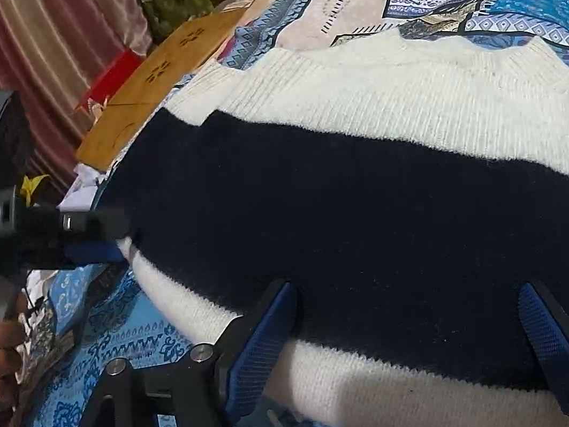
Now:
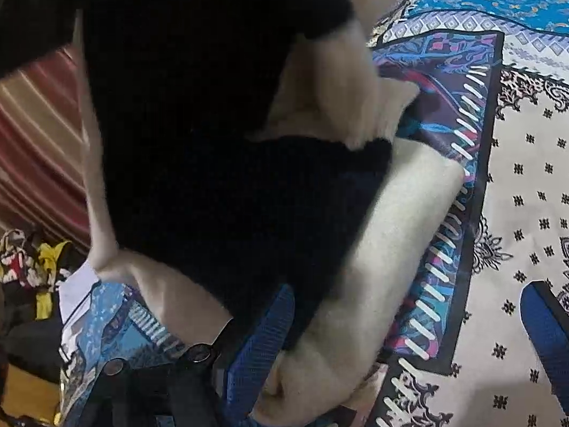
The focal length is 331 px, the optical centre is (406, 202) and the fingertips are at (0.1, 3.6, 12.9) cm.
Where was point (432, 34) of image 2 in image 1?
[520, 35]
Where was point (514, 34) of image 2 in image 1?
out of view
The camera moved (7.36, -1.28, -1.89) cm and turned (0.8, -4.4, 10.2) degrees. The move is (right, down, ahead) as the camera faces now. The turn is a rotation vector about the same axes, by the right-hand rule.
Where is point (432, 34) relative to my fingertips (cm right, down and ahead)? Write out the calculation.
In image 1: (520, 35)
Lens distortion: too large to triangulate
Depth ≈ 27.9 cm
Right of the camera ≈ 2.5 cm
Down from the camera ≈ -15.7 cm
Offset = (right, down, depth) − fingertips = (2.5, -15.7, 27.9) − (0.1, 3.6, 12.9) = (2.4, -19.3, 15.0) cm
Between the fingers? no
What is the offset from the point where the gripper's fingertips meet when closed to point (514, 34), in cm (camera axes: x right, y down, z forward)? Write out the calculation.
In image 1: out of view, so can't triangulate
Depth ≈ 27.0 cm
Right of the camera ≈ 10.2 cm
Down from the camera ≈ -15.8 cm
Offset = (right, down, depth) − fingertips = (10.2, -15.8, 27.0) − (0.1, 3.6, 12.9) = (10.1, -19.4, 14.1) cm
Between the fingers? no
